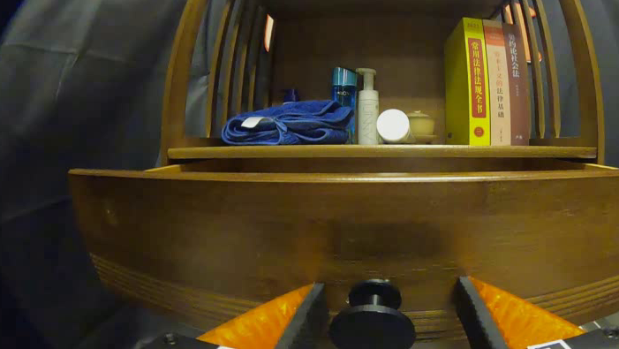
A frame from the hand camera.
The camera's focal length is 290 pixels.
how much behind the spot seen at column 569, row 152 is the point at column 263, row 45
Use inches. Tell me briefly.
About 15 in further away.

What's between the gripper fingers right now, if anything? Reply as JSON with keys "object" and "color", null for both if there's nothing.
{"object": "knob", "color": "black"}

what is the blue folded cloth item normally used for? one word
Drying

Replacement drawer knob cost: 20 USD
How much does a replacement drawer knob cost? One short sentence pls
A replacement drawer knob costs 20 USD.

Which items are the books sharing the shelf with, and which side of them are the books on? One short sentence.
The books stand to the right of the bottles, the jars and the folded towel on the same shelf.

